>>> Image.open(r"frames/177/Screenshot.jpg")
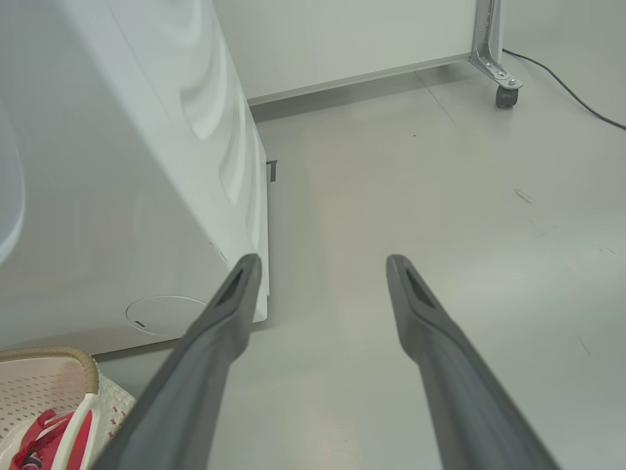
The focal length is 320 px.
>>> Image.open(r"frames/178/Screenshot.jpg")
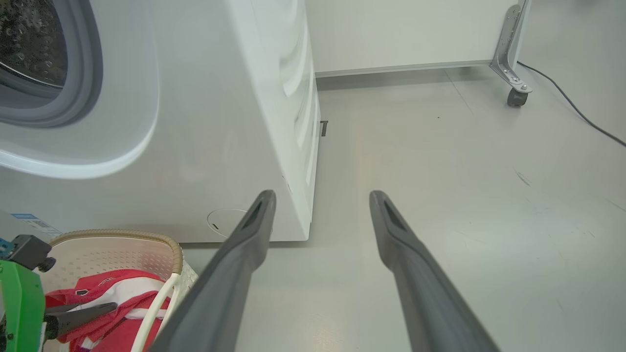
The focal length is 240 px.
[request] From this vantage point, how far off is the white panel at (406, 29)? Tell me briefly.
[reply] Somewhere near 673 millimetres.
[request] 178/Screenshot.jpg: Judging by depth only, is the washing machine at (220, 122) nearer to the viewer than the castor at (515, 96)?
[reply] Yes
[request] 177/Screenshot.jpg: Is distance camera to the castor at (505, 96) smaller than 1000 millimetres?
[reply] Yes
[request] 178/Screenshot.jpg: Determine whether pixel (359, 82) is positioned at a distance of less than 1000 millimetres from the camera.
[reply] Yes
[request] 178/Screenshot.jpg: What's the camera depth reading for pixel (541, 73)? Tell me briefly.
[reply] Approximately 758 millimetres.
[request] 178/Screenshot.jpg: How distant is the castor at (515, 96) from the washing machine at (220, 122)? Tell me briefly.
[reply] The distance is about 775 millimetres.
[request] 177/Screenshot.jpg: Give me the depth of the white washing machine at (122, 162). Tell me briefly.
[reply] Looks like 226 millimetres.
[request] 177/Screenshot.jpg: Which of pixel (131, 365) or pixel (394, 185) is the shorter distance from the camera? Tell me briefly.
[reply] Pixel (131, 365) is nearer.
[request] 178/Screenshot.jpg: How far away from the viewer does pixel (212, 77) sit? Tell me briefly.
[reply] About 205 millimetres from the camera.
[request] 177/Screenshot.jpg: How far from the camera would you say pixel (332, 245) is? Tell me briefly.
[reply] Pixel (332, 245) sits about 532 millimetres away.
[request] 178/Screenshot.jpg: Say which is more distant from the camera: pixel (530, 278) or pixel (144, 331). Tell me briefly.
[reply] It would be pixel (530, 278).
